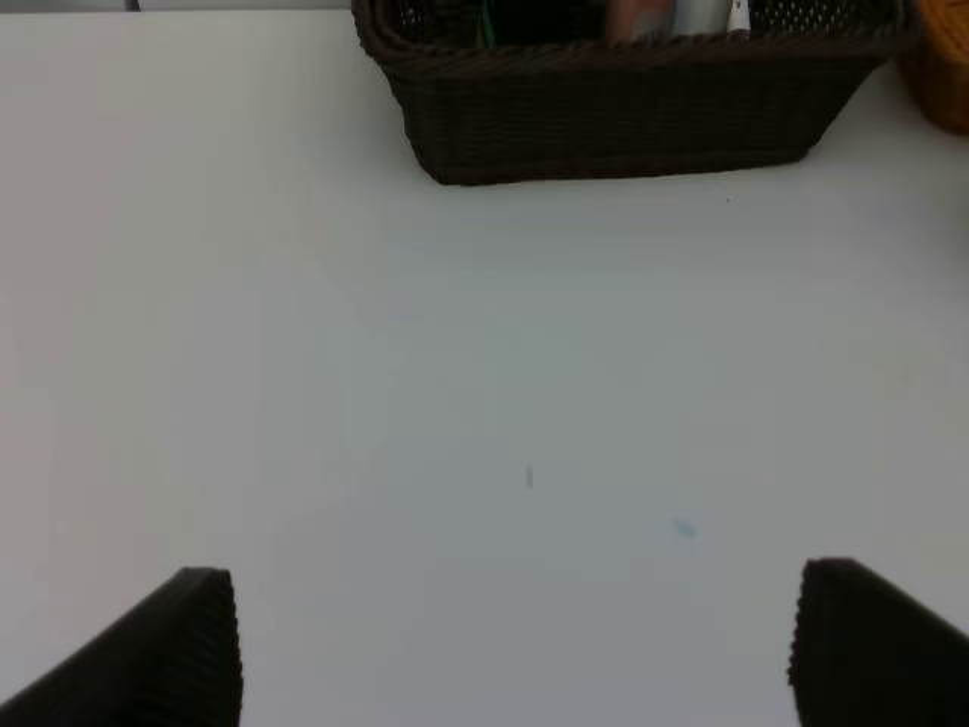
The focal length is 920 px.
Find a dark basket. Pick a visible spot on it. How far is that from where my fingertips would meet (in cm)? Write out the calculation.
Where the fingertips would meet: pixel (518, 593), depth ≈ 12.4 cm
Dark basket: pixel (621, 114), depth ≈ 49.0 cm
Ahead = object depth − fingertip depth = 49.0 − 12.4 = 36.6 cm
Right of the fingertips ≈ 6.5 cm
Down from the fingertips ≈ -16.6 cm
Straight-line distance = √(ahead² + right² + down²) = √(36.6² + 6.5² + (-16.6)²) = 40.7 cm
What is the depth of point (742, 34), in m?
0.464
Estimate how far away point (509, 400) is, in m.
0.447
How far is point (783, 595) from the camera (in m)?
0.397
